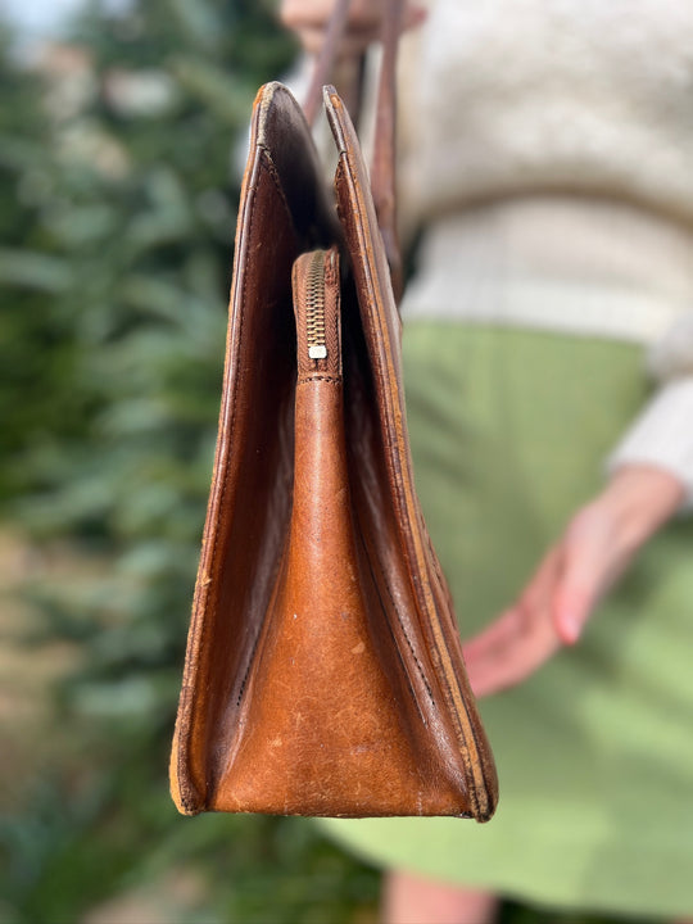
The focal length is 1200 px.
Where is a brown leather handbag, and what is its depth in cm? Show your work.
Position in the image: (320, 525)
Edges: (279, 84), (335, 812)
Size in pixels = √((335 − 279)² + (812 − 84)²) = 730 px
True size ≈ 25.2 cm
Depth = focal length × true size ÷ size in pixels = 1200 × 25.2 ÷ 730 = 41.4 cm
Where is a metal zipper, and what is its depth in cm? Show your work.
Position in the image: (316, 307)
Edges: (316, 250), (316, 358)
Size in pixels = 358 − 250 = 108 px
True size ≈ 3.7 cm
Depth = focal length × true size ÷ size in pixels = 1200 × 3.7 ÷ 108 = 41.1 cm
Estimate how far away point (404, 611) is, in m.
0.421
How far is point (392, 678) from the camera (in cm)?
41.7
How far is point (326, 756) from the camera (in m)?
0.410
